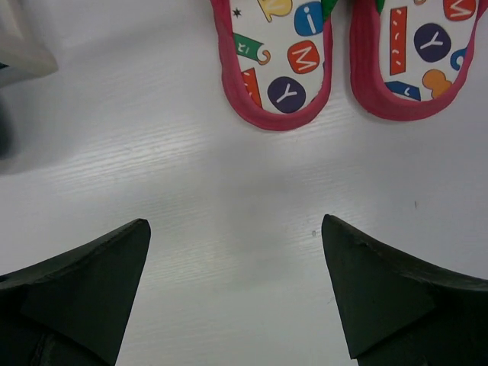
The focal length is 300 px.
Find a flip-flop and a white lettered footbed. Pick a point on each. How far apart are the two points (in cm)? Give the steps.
Flip-flop: at (412, 46), depth ≈ 20.6 cm
White lettered footbed: at (425, 33), depth ≈ 20.5 cm
Gap in the image plane ≈ 1.1 cm
Depth gap = 20.6 - 20.5 = 0.1 cm
Straight-line distance = √(gap in the image plane² + depth gap²) = √(1.1² + 0.1²) = 1.1 cm
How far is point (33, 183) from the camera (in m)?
0.264
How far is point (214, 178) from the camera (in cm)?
26.0
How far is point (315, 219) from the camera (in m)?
0.263
